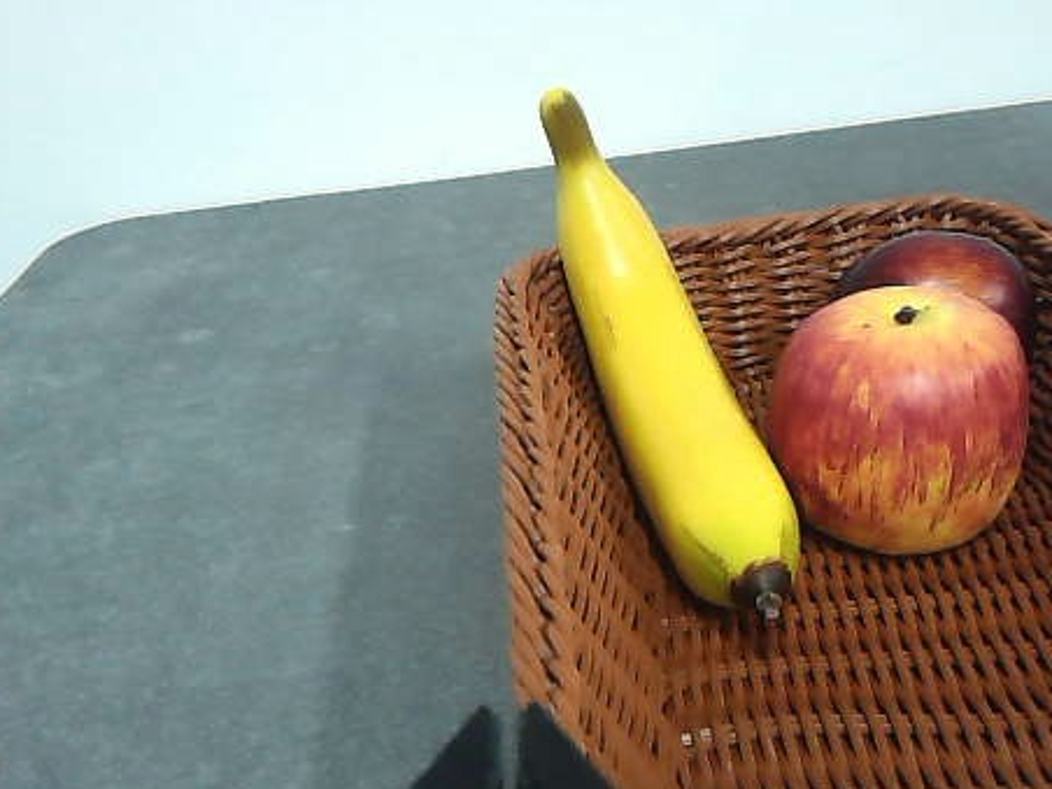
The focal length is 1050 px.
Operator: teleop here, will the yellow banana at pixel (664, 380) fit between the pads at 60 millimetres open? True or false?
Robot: true
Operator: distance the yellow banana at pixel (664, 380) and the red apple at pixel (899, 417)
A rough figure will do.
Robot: roughly 72 millimetres
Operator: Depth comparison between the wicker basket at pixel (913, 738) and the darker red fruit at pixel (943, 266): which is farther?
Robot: the darker red fruit
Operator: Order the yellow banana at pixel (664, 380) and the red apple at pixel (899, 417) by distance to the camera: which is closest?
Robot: the red apple
